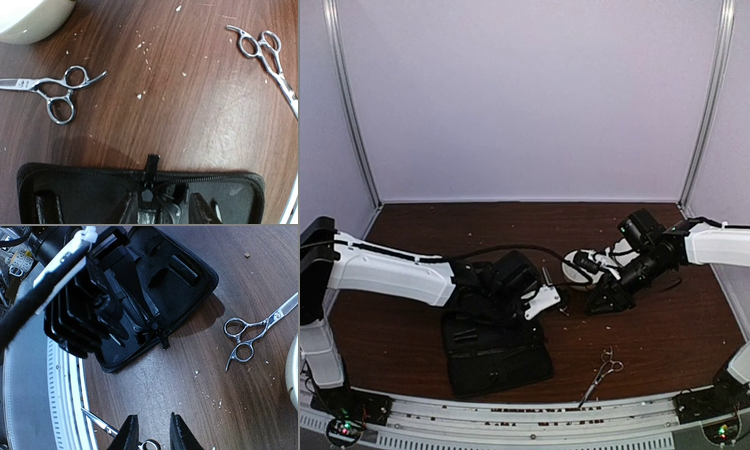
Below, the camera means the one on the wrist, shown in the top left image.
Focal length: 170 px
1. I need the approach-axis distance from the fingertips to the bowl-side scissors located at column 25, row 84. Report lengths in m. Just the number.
0.075
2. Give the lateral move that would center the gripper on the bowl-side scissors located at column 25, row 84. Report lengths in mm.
144 to the left
